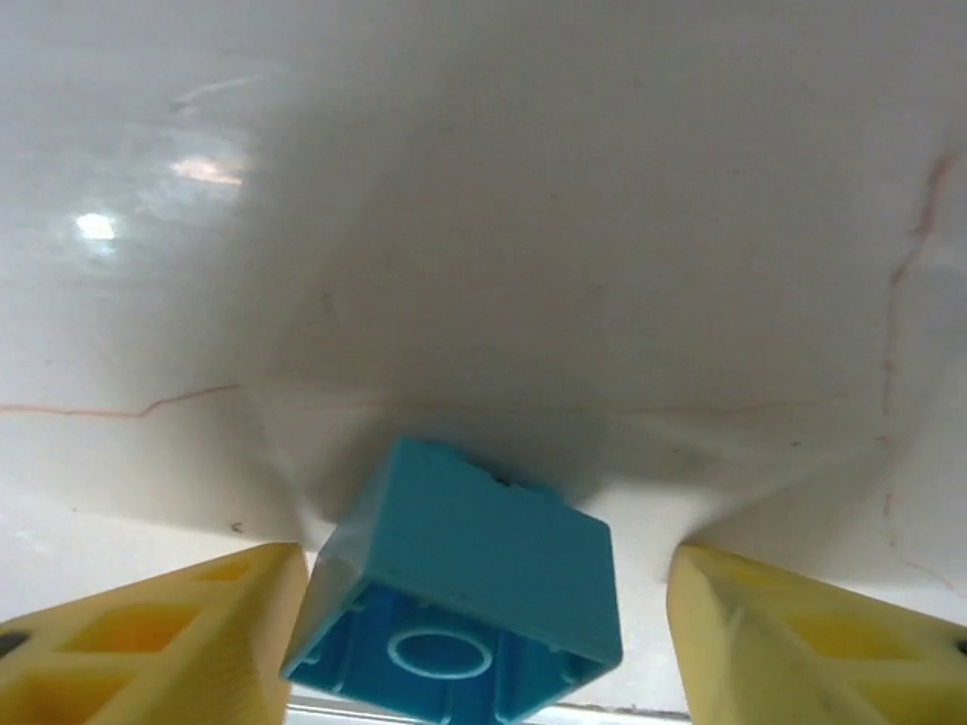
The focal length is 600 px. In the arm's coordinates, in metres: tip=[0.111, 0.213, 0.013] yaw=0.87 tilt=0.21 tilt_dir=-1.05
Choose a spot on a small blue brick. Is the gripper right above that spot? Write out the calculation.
Small blue brick: at (461, 603)
Where the gripper would land: (489, 574)
Offset right in the picture ≈ -0.002 m
Offset up in the picture ≈ 0.027 m (measured parallel to the ground, though from here the point appears below the landing spot)
Picture right, in the arm's axes = (cos(yaw), sin(yaw)) = (cos(0.87), sin(0.87)) = (0.645, 0.764)
Picture up, in the arm's axes = (-sin(yaw), cos(yaw)) = (-0.764, 0.645)
Move = offset right × picture right + offset up × picture up = -0.002 × (0.645, 0.764) + 0.027 × (-0.764, 0.645) = (-0.022, 0.016) m
Goal = tip + move = (0.111, 0.213) + (-0.022, 0.016) = (0.089, 0.229) m
Distance to move = √((-0.022)² + 0.016²) = 0.027 m
Lined up (within 0.02 m)? 0.027 ≥ 0.02, so no
